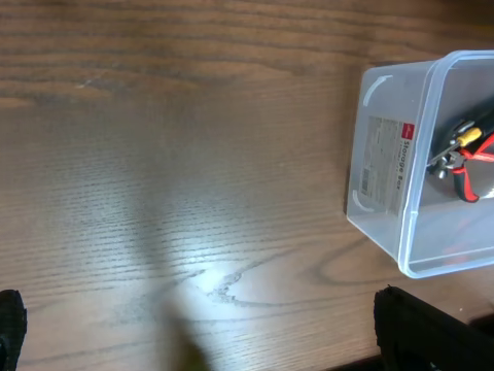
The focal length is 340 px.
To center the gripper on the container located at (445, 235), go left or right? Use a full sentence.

In this image, the container located at (445, 235) sits on the gripper's right.

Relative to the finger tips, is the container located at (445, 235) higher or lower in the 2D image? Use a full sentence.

In the 2D image, the container located at (445, 235) appears higher than the finger tips.

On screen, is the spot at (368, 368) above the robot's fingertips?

No.

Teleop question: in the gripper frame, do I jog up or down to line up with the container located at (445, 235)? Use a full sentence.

For pointing at the container located at (445, 235), the required vertical shift in the end effector's frame is down.

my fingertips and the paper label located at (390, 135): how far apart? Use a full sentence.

The paper label located at (390, 135) sits 257mm from the gripper's fingertips.

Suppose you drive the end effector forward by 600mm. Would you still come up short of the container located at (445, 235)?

No.

